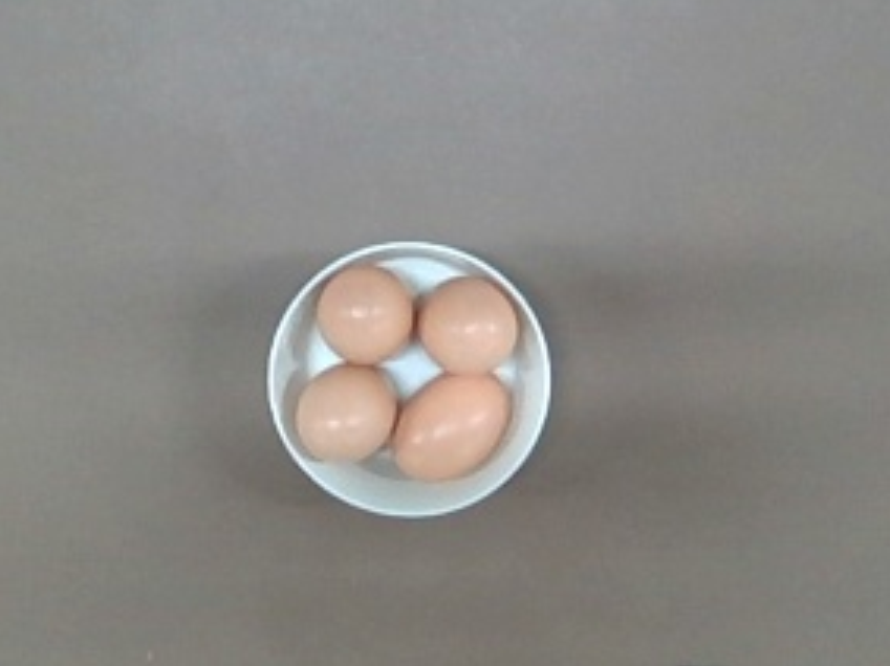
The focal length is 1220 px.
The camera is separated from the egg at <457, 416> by 510 mm.
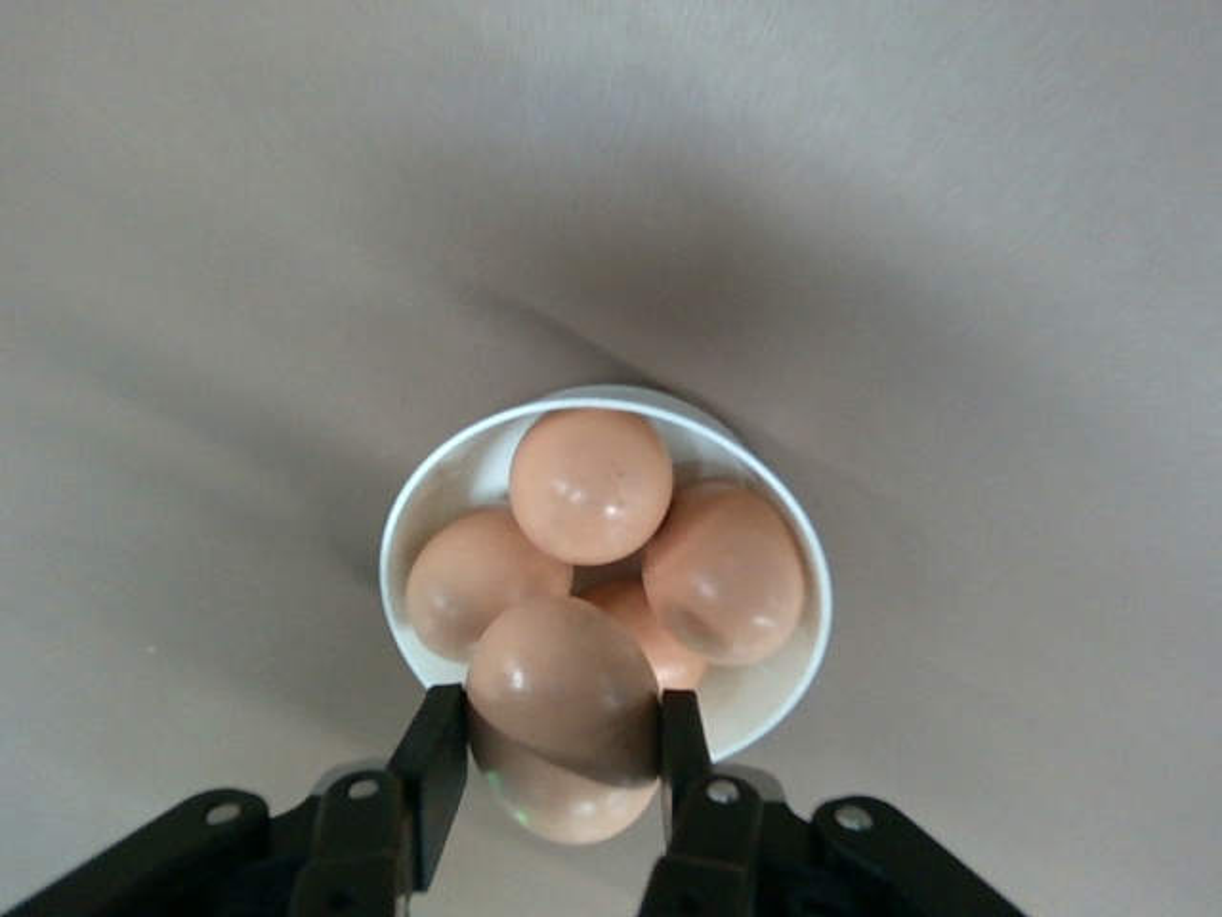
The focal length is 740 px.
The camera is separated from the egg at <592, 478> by 172 mm.
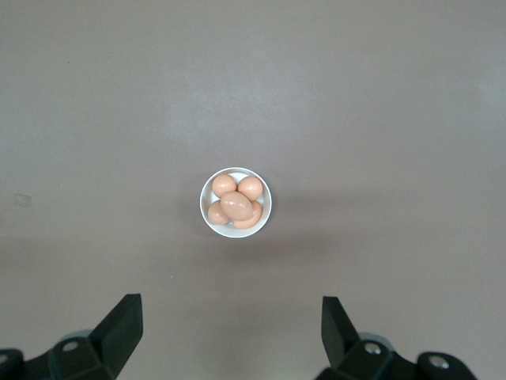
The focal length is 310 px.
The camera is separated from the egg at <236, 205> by 481 mm.
